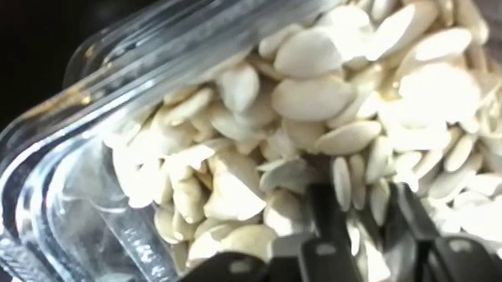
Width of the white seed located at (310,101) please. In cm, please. 1.0 cm
